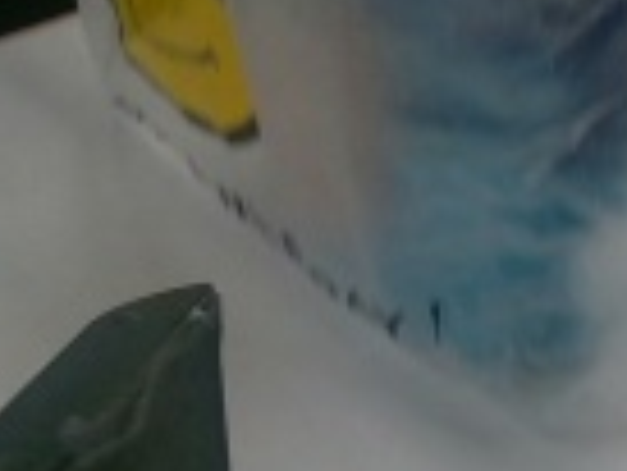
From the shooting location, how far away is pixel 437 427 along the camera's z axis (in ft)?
0.936

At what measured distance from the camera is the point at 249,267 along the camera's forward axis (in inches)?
13.63

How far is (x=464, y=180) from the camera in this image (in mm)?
244

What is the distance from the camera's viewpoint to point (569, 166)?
221 millimetres

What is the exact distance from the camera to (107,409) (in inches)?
3.06

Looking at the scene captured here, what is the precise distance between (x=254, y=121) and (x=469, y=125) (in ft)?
0.303

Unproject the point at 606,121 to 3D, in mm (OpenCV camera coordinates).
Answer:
(64, -25, 211)

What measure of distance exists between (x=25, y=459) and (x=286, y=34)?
0.685 feet

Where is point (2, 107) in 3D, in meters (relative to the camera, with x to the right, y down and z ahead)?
(-0.125, -0.052, 0.440)

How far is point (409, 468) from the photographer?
0.908 ft

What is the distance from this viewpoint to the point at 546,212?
0.232 m

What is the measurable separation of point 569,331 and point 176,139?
0.598 feet

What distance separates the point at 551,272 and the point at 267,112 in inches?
3.92

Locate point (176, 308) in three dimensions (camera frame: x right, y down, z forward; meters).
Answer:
(-0.012, 0.007, 0.095)

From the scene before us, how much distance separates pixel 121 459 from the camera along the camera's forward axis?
0.250 feet

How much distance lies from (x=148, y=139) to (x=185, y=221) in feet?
0.182

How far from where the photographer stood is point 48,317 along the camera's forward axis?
34.1 cm
